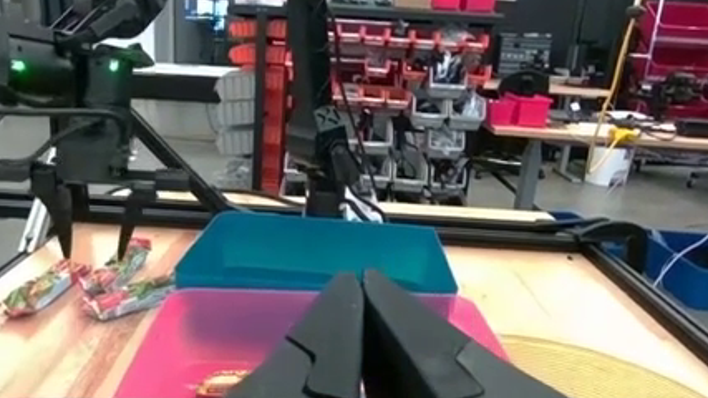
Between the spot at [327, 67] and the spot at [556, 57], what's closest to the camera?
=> the spot at [327, 67]
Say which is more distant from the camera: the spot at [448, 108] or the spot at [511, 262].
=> the spot at [448, 108]
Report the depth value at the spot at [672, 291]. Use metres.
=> approximately 2.53 m
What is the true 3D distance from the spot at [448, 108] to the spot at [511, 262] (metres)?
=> approximately 1.59 m
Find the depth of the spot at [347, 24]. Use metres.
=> approximately 2.25 m
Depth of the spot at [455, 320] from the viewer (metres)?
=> approximately 0.45 m
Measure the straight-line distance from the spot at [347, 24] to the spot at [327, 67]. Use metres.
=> approximately 1.67 m
